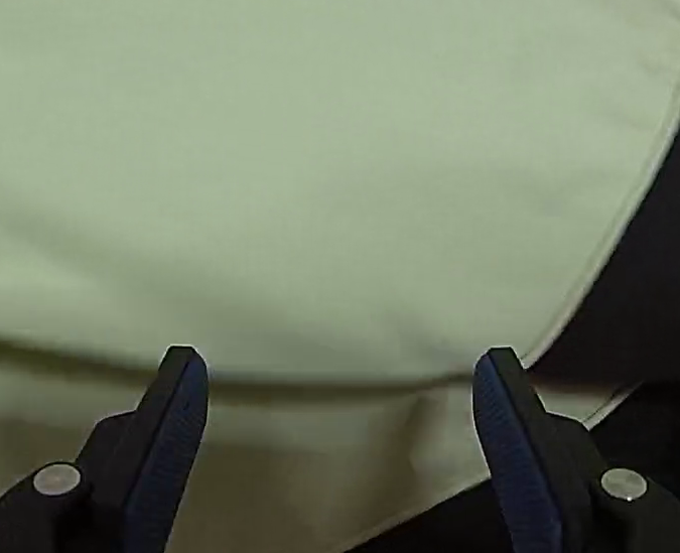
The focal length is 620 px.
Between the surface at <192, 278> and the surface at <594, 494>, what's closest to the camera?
the surface at <594, 494>
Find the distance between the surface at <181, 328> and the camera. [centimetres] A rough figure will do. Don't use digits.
fifteen centimetres
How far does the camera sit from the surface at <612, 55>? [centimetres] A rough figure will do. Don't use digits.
eighteen centimetres
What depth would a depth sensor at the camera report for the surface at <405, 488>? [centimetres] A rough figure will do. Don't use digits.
sixteen centimetres
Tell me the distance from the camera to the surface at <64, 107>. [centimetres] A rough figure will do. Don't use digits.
fifteen centimetres
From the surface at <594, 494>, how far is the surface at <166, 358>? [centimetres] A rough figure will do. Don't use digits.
eight centimetres
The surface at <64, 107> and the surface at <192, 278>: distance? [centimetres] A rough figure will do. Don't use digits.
six centimetres
